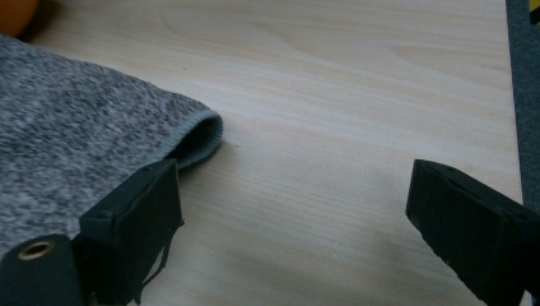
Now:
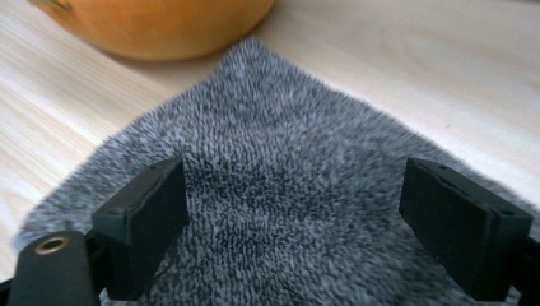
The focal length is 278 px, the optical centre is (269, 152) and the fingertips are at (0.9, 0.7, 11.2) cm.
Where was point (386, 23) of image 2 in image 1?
[149, 6]
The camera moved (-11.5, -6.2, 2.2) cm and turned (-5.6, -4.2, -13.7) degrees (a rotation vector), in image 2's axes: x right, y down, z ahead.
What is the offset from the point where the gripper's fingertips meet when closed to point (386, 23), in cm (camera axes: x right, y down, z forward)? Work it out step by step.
Same point in image 1: (149, 6)
Lens distortion: small
Without the rotation = (149, 6) rotated by (5.6, 4.2, 13.7) degrees = (208, -50)
Parallax in x = 208 - 386 = -178 px
Pixels from centre = 208 - 269 = -61 px
Depth = (focal length * move right - pixels from centre * move ahead) / parallax = (278 * (-11.5) - (-61) * 2.2) / (-178) = (-3197 - (-134.2)) / (-178) = -3062.8 / (-178) = 17.2 cm
Right of the camera = (x - centre x) * depth / focal length = (386 - 269) * 17.2 / 278 = 7.2 cm
Down from the camera = (y - centre y) * depth / focal length = (23 - 152) * 17.2 / 278 = -8.0 cm
From the fingertips = (right, down, depth) - fingertips = (7.2, -8.0, 17.2) - (0.9, 0.7, 11.2) = (6.3, -8.7, 6.0) cm
Would closing now pinch that exact spot? no
